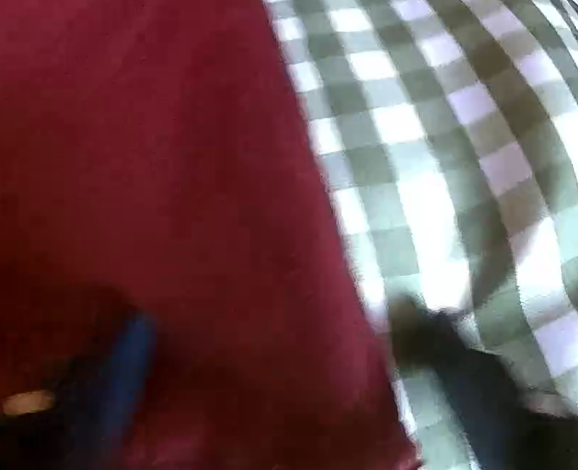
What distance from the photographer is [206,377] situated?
0.111 metres

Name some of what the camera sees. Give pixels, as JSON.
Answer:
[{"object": "dark red long-sleeved shirt", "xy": [53, 167]}, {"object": "green-and-white checked bedsheet", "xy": [573, 124]}]

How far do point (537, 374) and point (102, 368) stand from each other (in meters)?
0.108

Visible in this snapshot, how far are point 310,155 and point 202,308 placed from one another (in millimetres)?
58

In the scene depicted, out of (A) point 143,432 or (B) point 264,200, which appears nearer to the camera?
(A) point 143,432

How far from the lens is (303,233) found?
0.419 feet

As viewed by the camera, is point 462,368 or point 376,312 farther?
point 376,312

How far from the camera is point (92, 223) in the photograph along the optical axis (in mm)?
136

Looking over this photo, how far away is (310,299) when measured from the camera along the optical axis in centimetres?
11.9

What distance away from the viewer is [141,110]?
0.505 feet

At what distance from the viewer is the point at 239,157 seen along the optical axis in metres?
0.141

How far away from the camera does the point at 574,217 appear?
11.5cm

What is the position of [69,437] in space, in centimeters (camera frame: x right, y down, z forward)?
(-3.7, 3.5, 6.4)

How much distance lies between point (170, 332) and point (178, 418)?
0.024 metres

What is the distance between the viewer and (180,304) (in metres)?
0.122

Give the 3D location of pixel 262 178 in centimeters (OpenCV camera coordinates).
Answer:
(-0.8, -1.7, 13.7)

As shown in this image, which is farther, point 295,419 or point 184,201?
point 184,201

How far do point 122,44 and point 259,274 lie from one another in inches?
4.81
